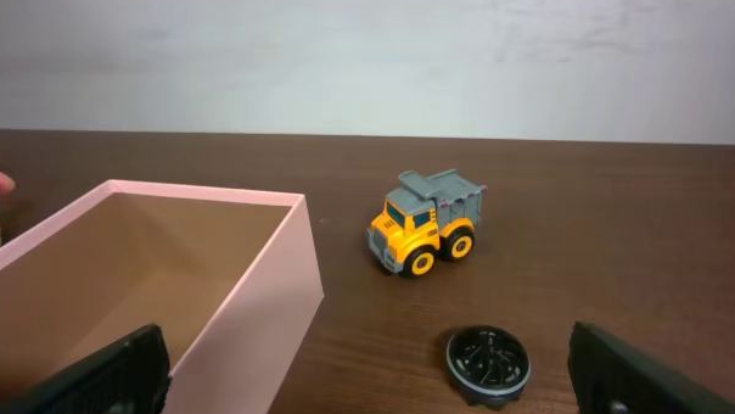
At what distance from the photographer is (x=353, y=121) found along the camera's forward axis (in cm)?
64.0

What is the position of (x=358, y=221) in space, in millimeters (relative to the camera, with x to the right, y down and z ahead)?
(-10, 15, 439)

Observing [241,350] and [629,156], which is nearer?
[241,350]

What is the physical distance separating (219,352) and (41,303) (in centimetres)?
18.7

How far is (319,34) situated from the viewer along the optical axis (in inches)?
22.86

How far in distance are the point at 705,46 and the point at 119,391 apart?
2.125ft

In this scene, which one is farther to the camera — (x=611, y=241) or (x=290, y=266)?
(x=611, y=241)

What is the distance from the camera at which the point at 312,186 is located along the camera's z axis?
0.512m

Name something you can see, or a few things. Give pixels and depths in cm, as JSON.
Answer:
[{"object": "black disc", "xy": [487, 362], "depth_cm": 25.5}, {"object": "yellow dump truck", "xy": [425, 222], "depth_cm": 34.0}]

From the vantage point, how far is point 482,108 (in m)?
0.581

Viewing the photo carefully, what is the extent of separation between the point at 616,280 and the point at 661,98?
1.054 feet

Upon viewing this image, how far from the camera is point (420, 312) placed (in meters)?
0.323

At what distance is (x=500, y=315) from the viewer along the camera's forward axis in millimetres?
316

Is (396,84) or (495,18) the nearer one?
(495,18)

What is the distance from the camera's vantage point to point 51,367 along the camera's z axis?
296 millimetres

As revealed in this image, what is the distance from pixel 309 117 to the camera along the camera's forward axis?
0.656 meters

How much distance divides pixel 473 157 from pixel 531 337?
308 millimetres

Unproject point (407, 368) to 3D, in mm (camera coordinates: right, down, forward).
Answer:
(28, 114, 280)
